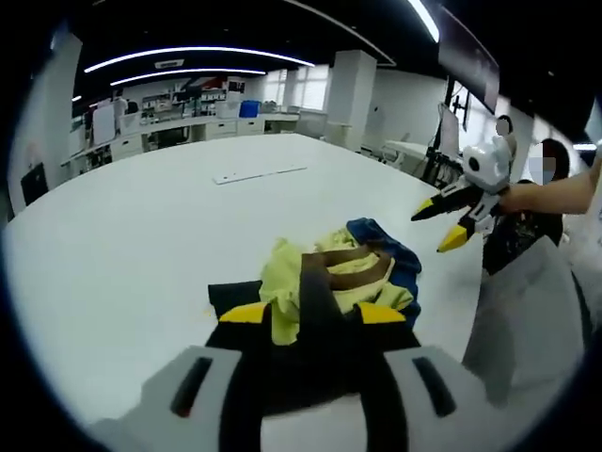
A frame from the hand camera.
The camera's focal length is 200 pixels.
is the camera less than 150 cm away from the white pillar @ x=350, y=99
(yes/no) No
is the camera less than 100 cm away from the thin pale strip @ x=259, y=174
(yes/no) Yes
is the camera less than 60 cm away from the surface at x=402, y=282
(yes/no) Yes
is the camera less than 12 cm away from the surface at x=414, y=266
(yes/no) No
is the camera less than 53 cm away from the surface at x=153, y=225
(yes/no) Yes
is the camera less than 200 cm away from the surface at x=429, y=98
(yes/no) No
